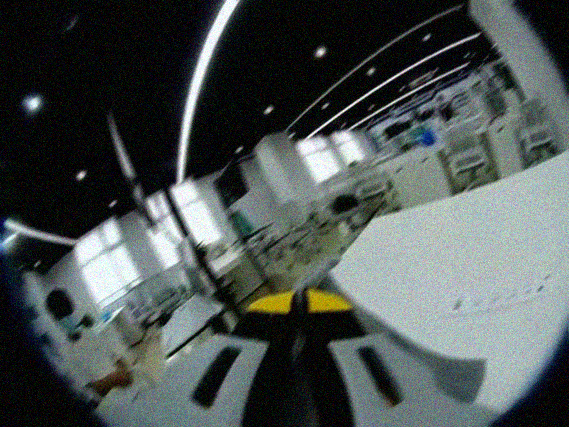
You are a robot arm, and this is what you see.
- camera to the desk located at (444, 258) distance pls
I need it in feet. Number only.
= 1.2
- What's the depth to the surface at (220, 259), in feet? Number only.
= 7.9
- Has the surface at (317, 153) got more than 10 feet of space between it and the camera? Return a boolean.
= True
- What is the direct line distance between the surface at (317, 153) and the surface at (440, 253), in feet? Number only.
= 18.3
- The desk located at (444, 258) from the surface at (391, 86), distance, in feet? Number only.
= 20.2
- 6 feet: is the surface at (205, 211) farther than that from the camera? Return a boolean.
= True
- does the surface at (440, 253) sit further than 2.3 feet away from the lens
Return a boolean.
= False
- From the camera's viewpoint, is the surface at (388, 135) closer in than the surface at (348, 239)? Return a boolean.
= False
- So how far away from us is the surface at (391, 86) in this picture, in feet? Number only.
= 14.3
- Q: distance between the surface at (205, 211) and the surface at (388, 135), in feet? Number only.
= 18.3
